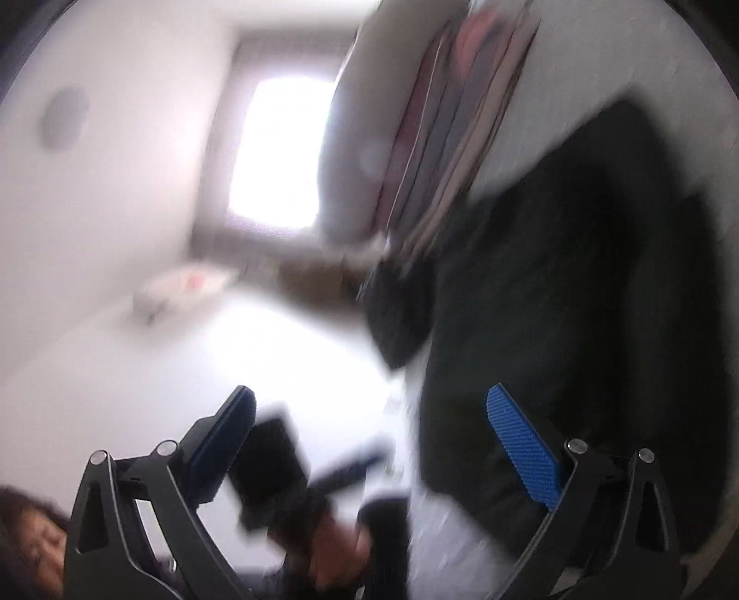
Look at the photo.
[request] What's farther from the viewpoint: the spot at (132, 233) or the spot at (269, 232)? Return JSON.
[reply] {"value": "spot at (269, 232)"}
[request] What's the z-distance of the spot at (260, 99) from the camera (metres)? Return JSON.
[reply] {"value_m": 2.25}
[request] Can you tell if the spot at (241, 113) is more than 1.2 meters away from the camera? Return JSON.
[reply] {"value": true}
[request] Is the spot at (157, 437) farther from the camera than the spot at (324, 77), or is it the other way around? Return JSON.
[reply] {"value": "spot at (324, 77)"}
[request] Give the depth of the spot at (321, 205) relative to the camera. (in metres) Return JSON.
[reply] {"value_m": 0.84}
